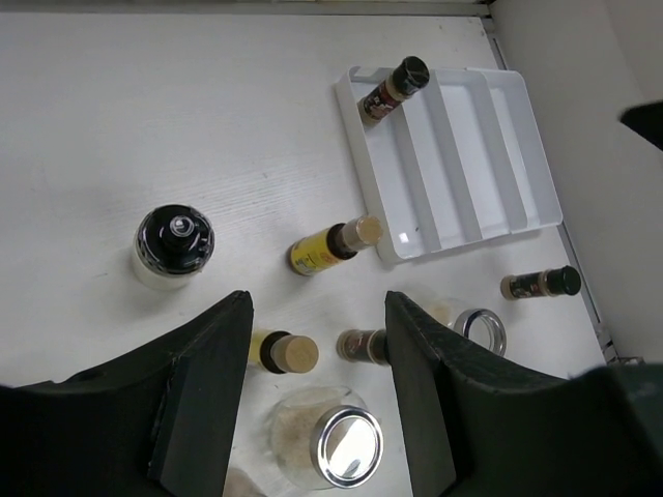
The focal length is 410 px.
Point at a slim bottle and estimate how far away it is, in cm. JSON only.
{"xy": [337, 243], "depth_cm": 37.5}
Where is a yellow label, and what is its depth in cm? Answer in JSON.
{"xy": [312, 258], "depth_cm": 42.3}
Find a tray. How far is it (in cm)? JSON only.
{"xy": [454, 173], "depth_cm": 61.0}
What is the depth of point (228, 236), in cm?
44.9
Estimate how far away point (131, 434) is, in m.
0.061
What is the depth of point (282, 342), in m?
0.314
